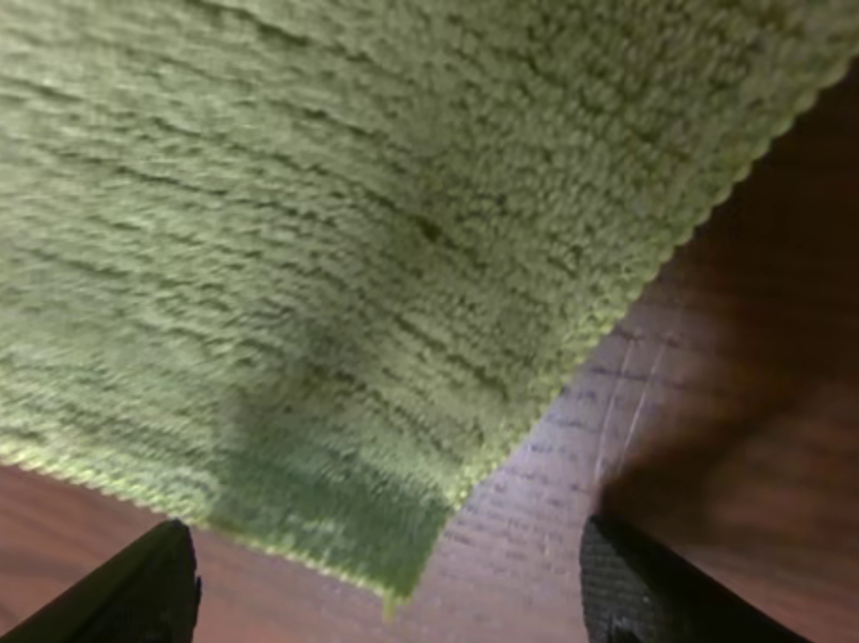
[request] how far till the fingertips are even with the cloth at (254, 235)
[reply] 0.011m.
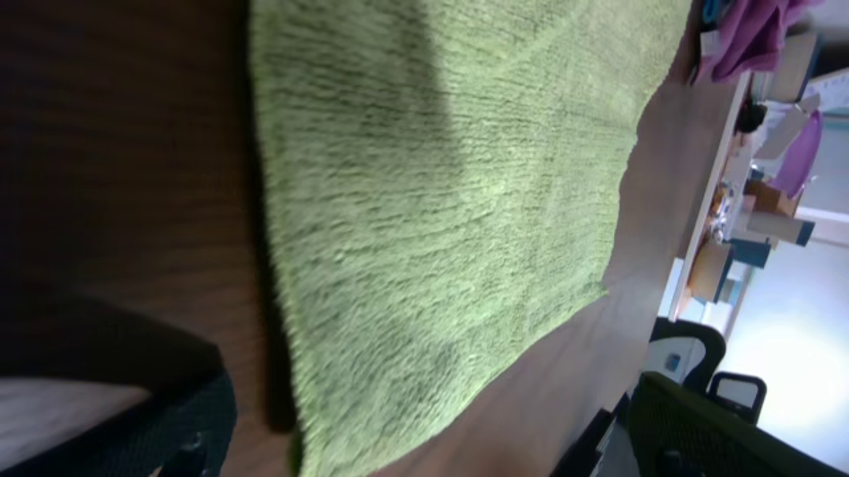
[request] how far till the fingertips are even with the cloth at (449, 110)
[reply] 0.070m.
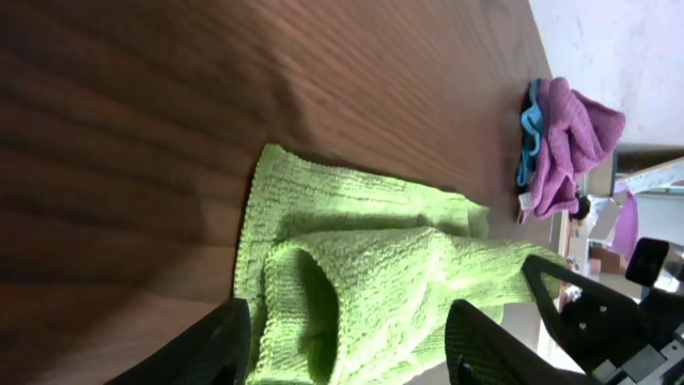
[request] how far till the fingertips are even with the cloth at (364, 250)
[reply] 0.046m.
